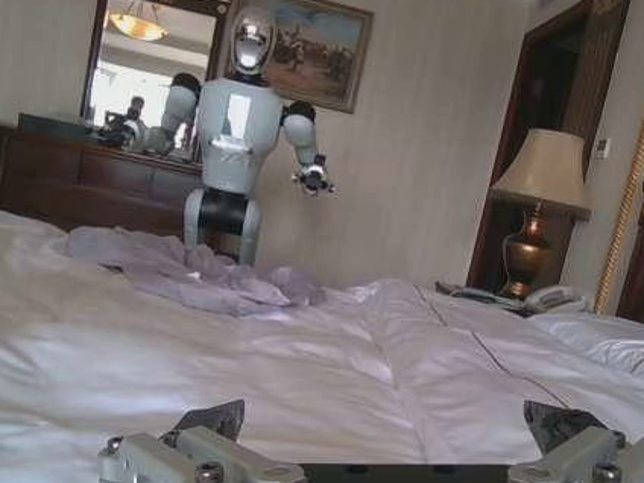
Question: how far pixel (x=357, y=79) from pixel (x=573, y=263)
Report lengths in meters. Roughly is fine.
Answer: Roughly 1.8 metres.

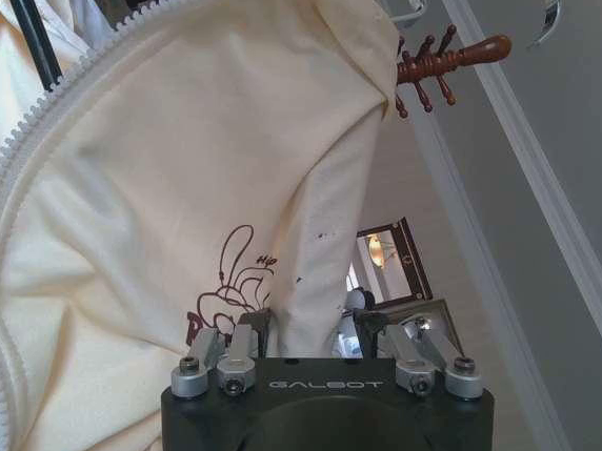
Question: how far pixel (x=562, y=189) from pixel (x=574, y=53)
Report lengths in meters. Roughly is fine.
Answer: Roughly 0.8 metres.

